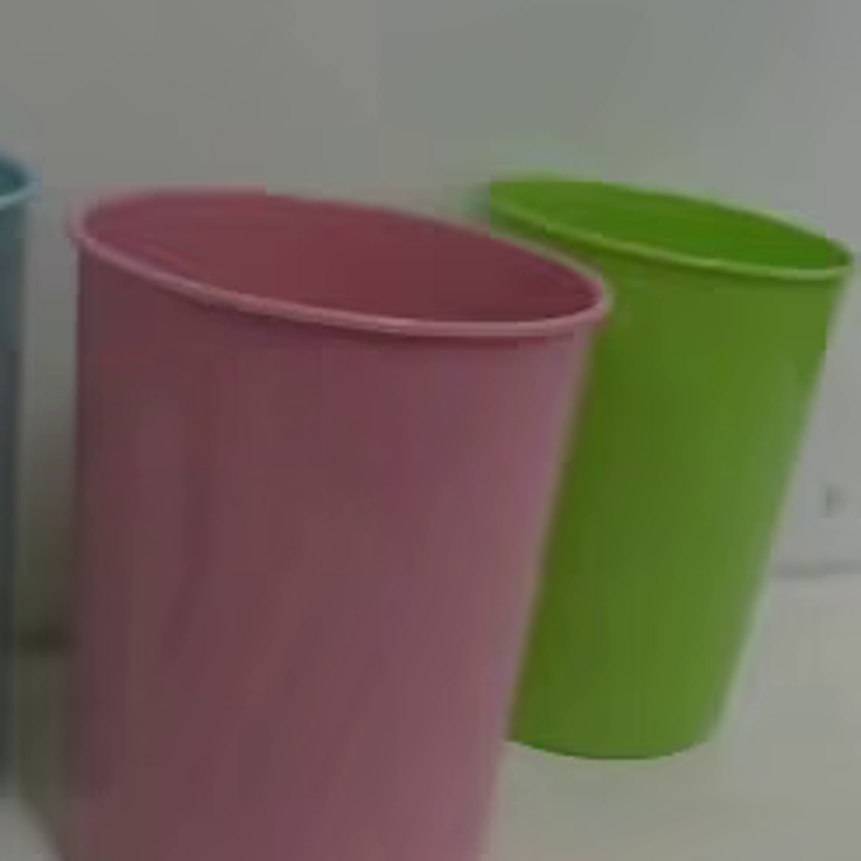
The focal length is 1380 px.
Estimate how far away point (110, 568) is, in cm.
40.5
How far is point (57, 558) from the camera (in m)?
0.594
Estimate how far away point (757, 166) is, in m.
0.686
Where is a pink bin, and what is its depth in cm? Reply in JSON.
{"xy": [309, 565], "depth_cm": 38.2}
